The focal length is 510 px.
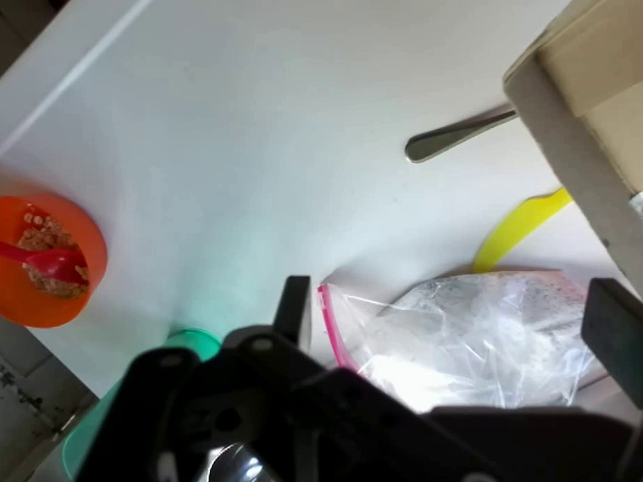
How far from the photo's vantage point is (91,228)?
1.453 feet

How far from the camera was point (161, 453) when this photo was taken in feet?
0.277

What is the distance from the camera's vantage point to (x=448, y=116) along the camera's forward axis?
376 millimetres

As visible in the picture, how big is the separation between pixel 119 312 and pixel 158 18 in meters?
0.267

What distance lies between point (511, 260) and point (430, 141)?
0.119 meters

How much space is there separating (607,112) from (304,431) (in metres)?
0.201

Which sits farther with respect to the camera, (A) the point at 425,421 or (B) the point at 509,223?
(B) the point at 509,223

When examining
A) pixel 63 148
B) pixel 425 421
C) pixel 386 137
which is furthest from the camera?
pixel 63 148

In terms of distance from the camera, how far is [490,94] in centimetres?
36.6

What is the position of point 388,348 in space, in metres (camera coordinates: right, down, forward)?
(0.052, 0.083, 0.393)

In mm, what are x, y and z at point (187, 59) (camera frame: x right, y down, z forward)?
(-100, -137, 391)

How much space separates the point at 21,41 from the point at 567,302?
114.2 cm

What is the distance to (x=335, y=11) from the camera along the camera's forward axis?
0.362 m

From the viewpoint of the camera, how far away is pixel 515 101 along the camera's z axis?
0.712 feet

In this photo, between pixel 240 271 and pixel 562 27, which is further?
pixel 240 271

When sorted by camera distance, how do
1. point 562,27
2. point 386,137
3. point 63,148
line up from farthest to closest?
point 63,148 → point 386,137 → point 562,27

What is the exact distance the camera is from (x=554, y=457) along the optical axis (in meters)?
0.083

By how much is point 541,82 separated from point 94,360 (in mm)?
477

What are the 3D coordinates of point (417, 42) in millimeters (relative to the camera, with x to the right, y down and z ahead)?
(69, -142, 361)

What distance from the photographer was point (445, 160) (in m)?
0.389

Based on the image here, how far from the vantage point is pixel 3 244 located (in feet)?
1.399

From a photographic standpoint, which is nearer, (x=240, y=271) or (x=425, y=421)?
(x=425, y=421)

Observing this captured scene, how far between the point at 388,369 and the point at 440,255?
10.2 cm
